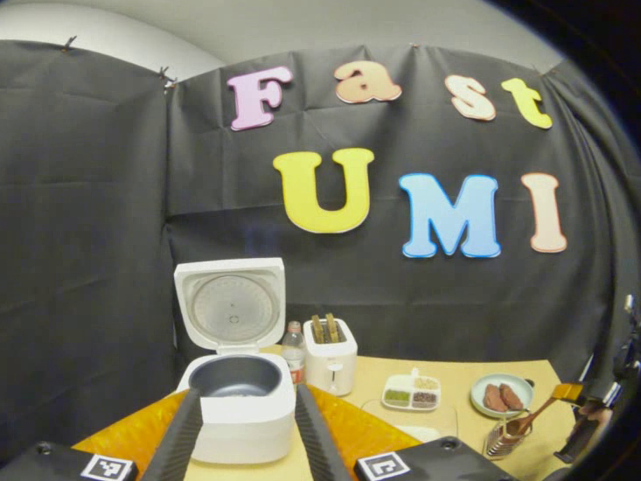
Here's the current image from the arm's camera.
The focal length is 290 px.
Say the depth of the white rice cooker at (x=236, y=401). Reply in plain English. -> The depth is 15.6 inches.
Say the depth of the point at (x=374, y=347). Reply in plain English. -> The depth is 39.2 inches.
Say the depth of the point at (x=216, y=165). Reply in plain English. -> The depth is 44.3 inches.
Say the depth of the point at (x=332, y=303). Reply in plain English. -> The depth is 40.4 inches.
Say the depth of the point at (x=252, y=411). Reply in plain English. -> The depth is 14.8 inches.
